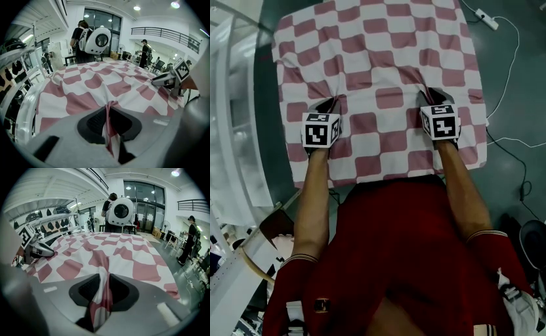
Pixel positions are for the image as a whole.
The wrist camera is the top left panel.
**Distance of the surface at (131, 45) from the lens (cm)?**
445.0 cm

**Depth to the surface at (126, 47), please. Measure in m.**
4.389 m

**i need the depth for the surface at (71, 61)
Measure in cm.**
297.1 cm

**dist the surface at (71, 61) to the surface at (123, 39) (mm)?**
5103 mm

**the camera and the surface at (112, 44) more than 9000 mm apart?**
Nope

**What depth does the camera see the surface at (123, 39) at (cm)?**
379.9 cm

